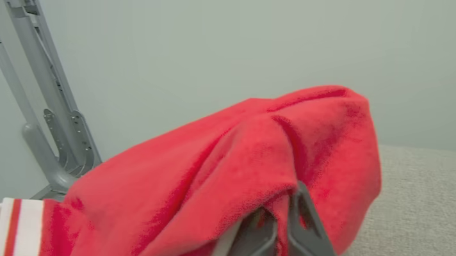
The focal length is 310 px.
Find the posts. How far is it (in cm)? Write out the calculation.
Location: (34, 74)
Endpoints: (3, 74), (57, 52)
Apparent size = √((57 − 3)² + (74 − 52)²) = 58 px
True size ≈ 13.4 cm
Distance = focal length × true size ÷ apparent size = 310 × 13.4 ÷ 58 = 71.6 cm
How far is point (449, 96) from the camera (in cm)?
58.7
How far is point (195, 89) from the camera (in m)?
0.716
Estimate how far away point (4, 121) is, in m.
0.675
